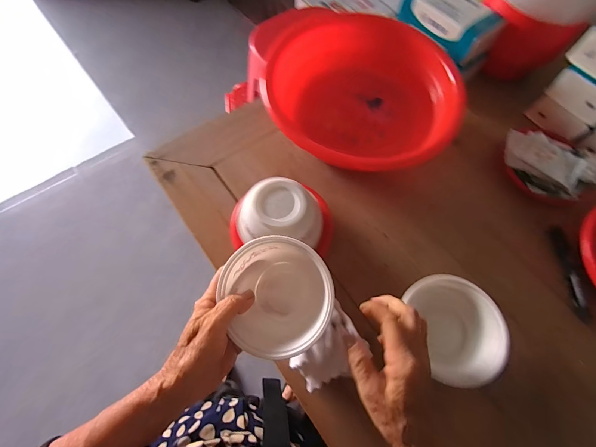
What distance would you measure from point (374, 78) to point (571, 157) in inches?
13.53

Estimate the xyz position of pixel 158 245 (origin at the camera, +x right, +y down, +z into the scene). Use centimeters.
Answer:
(-62.5, 9.6, 136.9)

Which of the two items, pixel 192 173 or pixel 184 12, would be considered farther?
pixel 184 12

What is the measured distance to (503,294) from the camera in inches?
16.67

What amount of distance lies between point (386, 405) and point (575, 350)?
1.093 feet

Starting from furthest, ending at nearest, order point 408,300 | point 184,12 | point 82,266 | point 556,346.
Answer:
point 184,12
point 82,266
point 556,346
point 408,300

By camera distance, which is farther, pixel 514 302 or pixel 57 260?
pixel 57 260

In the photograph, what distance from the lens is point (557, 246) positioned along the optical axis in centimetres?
44.1

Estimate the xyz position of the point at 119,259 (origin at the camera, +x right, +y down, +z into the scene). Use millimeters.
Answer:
(-775, 154, 1332)

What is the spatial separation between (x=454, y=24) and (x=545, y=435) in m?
0.600

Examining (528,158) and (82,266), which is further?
(82,266)

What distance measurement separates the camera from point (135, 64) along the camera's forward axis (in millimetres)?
1919

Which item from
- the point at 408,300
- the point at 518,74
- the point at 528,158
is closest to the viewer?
the point at 408,300

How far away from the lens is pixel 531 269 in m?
0.435

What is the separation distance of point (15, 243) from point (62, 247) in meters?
0.198

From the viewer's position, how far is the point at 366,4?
1.030 meters

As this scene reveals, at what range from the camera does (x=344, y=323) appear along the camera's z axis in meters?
0.381

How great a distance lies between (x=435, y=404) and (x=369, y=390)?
0.593ft

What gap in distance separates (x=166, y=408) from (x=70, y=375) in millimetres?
1234

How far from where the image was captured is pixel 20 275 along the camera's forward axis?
129.0 cm

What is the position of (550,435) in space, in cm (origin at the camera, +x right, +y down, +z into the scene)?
(32.0, 26.8, 37.9)

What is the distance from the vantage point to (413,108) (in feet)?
1.660

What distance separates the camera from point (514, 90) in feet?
1.829
